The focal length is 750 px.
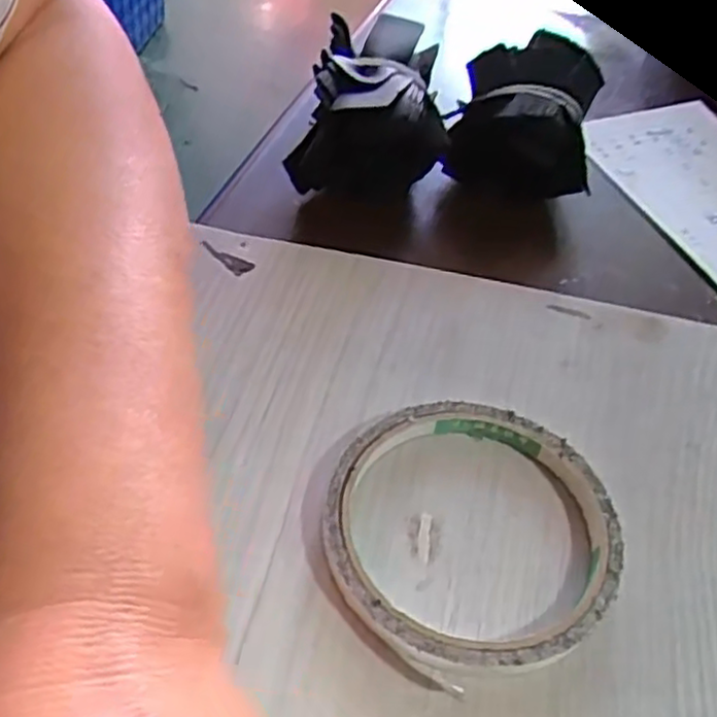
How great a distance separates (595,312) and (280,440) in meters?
0.139

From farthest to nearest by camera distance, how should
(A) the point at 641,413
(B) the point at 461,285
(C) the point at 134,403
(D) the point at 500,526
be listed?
(B) the point at 461,285 → (A) the point at 641,413 → (D) the point at 500,526 → (C) the point at 134,403

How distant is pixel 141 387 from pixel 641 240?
0.276 m

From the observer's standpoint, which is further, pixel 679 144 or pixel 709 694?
pixel 679 144

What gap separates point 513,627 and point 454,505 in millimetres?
42

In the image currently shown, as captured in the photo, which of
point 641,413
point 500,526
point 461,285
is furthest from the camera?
point 461,285

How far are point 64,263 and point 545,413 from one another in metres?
0.167

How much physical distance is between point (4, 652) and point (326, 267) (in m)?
0.194

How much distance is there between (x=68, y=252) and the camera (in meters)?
0.208

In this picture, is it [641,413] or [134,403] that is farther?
[641,413]

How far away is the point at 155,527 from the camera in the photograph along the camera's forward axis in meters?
0.179

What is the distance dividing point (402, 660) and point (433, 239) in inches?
8.22

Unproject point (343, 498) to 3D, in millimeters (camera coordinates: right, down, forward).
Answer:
(-5, 43, 231)

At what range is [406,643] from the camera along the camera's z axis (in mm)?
205

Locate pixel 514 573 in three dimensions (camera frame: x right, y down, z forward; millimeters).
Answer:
(47, 65, 228)

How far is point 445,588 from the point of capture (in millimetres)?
223

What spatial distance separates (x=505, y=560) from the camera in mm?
231

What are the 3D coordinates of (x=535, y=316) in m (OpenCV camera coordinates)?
(0.070, -0.017, 0.298)

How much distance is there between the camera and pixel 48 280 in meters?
0.206

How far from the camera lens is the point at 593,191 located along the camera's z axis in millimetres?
353

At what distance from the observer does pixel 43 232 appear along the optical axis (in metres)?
0.210

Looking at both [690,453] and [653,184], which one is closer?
[690,453]

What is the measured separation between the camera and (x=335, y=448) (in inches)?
9.79
